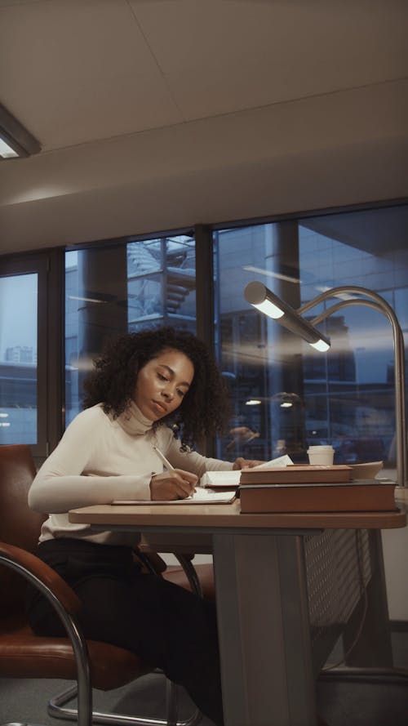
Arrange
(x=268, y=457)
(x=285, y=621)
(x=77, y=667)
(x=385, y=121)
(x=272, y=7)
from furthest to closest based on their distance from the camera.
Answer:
1. (x=268, y=457)
2. (x=385, y=121)
3. (x=272, y=7)
4. (x=77, y=667)
5. (x=285, y=621)

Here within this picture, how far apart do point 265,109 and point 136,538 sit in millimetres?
2382

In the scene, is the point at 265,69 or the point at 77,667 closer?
the point at 77,667

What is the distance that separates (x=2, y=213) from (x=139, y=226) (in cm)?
81

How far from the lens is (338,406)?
3494 millimetres

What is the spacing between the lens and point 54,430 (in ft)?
13.2

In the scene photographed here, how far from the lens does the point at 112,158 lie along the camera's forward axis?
3.41 meters

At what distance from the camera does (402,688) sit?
2.23m

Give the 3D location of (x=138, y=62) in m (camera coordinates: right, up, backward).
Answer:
(-0.29, 1.31, -2.73)

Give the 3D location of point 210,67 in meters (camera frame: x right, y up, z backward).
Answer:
(0.03, 1.31, -2.79)

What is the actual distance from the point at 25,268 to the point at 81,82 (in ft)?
5.37

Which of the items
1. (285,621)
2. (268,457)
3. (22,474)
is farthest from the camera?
(268,457)

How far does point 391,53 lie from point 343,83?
0.92ft

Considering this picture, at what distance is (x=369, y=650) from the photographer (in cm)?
220

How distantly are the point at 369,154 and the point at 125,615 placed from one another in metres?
2.47

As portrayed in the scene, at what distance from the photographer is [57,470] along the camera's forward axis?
151 cm

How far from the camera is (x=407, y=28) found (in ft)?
8.36

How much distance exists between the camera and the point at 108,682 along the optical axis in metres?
1.30

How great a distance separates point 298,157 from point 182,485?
2.18 m

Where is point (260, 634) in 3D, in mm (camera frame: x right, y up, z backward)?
(96, -459, -1062)

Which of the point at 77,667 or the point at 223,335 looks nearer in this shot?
the point at 77,667

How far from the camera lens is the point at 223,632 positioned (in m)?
1.08

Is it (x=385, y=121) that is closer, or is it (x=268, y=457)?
(x=385, y=121)
